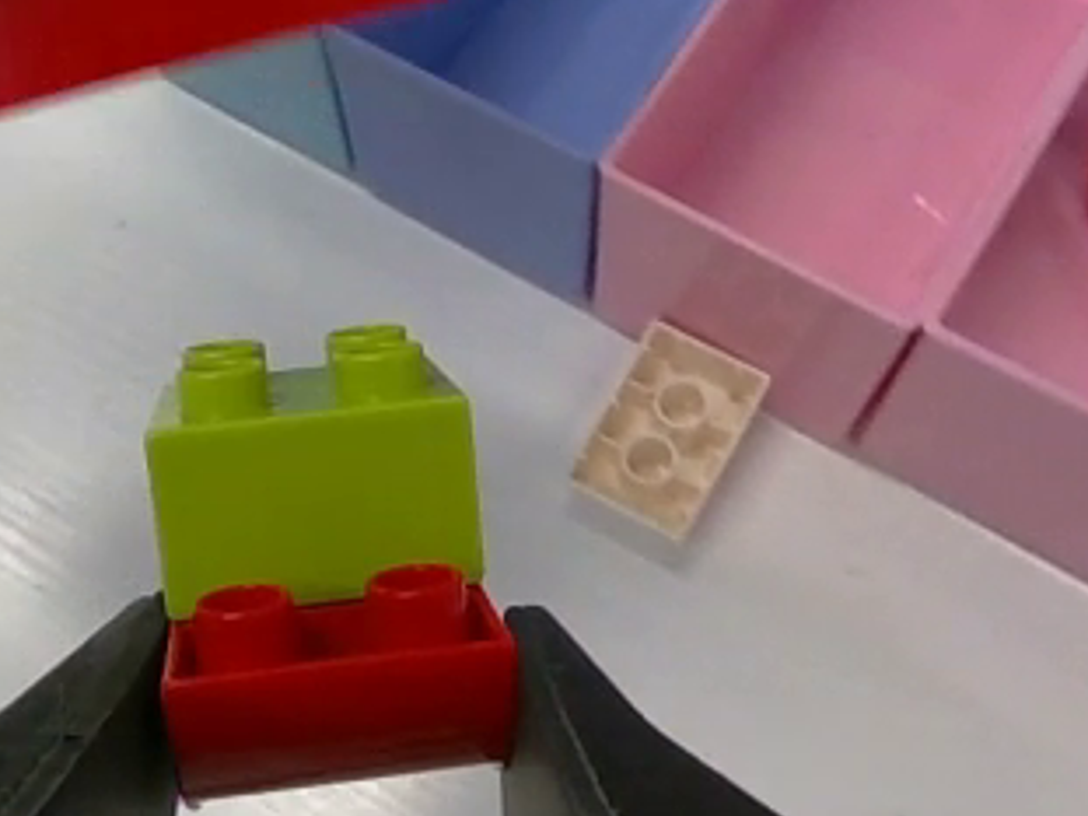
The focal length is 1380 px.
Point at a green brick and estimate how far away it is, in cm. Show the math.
Pixel: (306, 481)
Edge pixels: (150, 486), (474, 450)
Apparent span = sqrt((474 - 150)**2 + (486 - 450)**2) = 326 px
Physical span ~ 3.1 cm
Depth = focal length * physical span / apparent span = 1380 * 3.1 / 326 = 13.1 cm
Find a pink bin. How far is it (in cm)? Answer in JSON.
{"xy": [820, 166], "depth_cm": 36.4}
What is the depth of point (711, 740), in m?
0.321
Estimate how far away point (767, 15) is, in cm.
34.8
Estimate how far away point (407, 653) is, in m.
0.123
